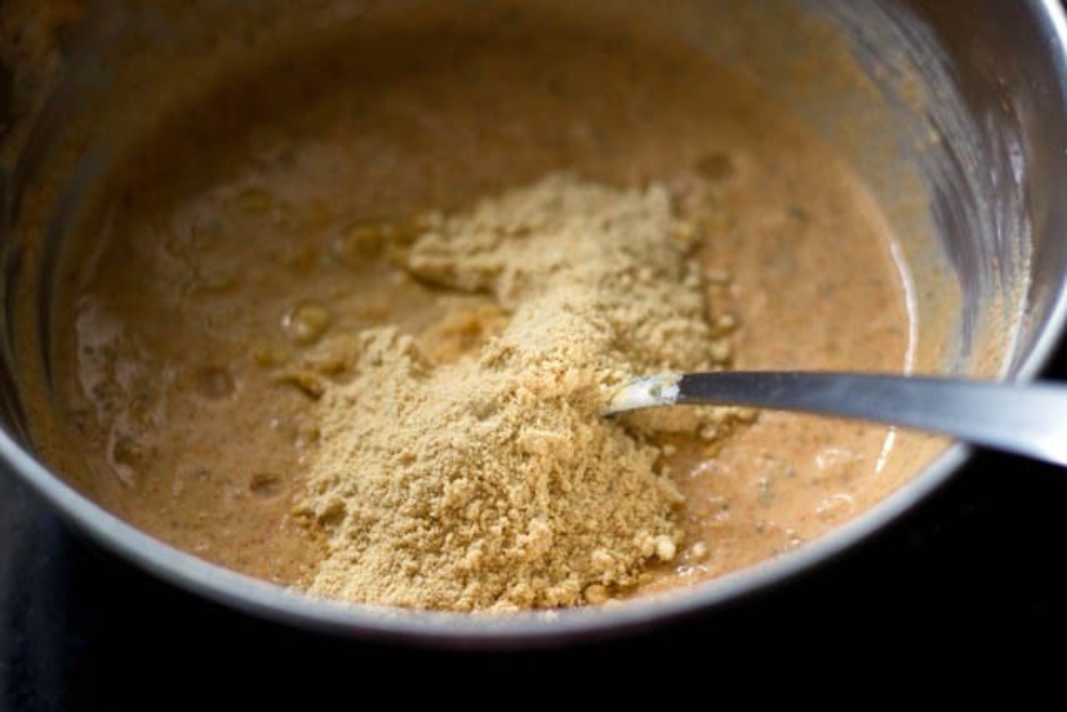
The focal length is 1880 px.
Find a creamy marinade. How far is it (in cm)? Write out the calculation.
Position in the image: (337, 272)
Endpoints: (64, 319), (897, 272)
Span in the image = sqrt((897 - 64)^2 + (319 - 272)^2) = 834 px
Real span: about 15.8 cm
Depth = focal length * real span / span in the image = 1880 * 15.8 / 834 = 35.6 cm
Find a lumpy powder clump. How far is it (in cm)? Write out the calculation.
Position in the image: (517, 409)
Endpoints: (390, 602), (661, 189)
Span in the image = sqrt((661 - 390)^2 + (602 - 189)^2) = 494 px
Real span: about 8.3 cm
Depth = focal length * real span / span in the image = 1880 * 8.3 / 494 = 31.6 cm
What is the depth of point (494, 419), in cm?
31.1
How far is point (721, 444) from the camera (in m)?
0.331
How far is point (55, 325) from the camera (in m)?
0.345
